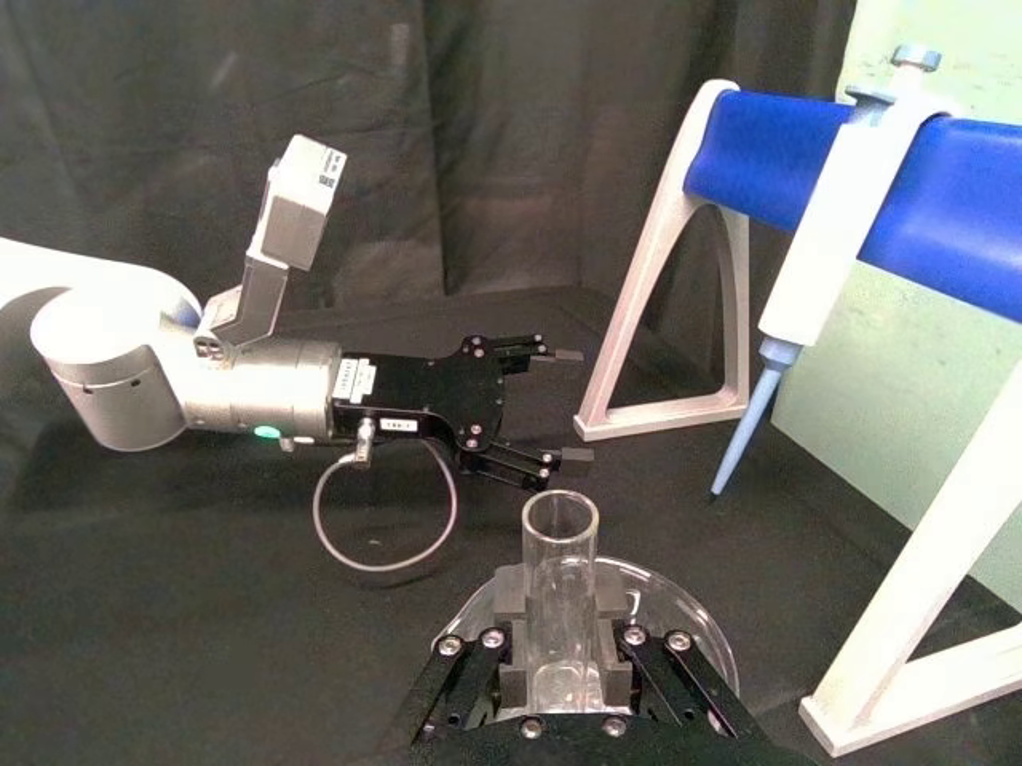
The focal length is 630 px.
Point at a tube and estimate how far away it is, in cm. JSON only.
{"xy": [559, 517], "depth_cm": 14.4}
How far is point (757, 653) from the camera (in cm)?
35.8
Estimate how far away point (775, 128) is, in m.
0.369
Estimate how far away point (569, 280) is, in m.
0.852
